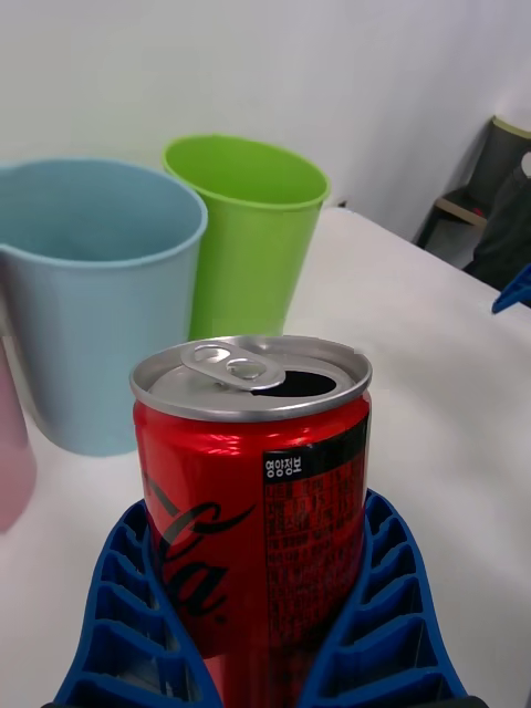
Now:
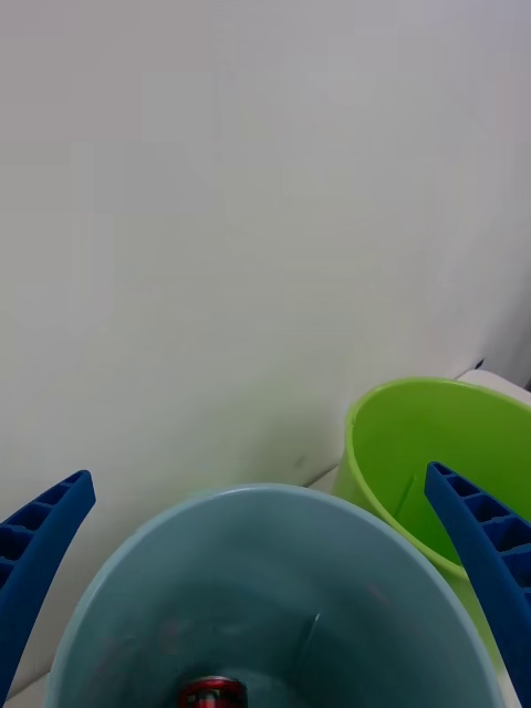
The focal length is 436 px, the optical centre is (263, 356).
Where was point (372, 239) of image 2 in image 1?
[207, 41]
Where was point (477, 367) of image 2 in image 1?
[340, 206]
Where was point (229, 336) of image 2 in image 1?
[90, 97]
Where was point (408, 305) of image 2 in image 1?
[254, 119]
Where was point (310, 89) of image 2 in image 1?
out of view
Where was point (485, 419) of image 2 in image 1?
[275, 171]
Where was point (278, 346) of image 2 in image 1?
[134, 120]
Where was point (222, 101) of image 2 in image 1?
out of view
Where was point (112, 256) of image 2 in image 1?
out of view
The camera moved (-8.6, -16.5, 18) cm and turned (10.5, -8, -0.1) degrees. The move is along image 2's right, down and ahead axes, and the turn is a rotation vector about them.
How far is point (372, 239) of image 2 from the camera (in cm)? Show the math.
Match in image 1: (207, 41)
Lens distortion: small
Corrected for the turn = (207, 41) rotated by (-10.5, 8, 0.1) degrees = (271, 151)
Shift in x = 271 - 372 = -101 px
Pixels from centre = 271 - 263 = 8 px
Depth = (focal length * move right - pixels from centre * move ahead) / shift = (436 * (-8.6) - 8 * 18) / (-101) = (-3749.6 - 144) / (-101) = -3893.6 / (-101) = 38.6 cm
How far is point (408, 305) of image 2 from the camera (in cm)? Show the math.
Match in image 1: (254, 119)
Lens distortion: small
Corrected for the turn = (254, 119) rotated by (-10.5, 8, 0.1) degrees = (314, 213)
Shift in x = 314 - 408 = -94 px
Pixels from centre = 314 - 263 = 51 px
Depth = (focal length * move right - pixels from centre * move ahead) / shift = (436 * (-8.6) - 51 * 18) / (-94) = (-3749.6 - 918) / (-94) = -4667.6 / (-94) = 49.7 cm
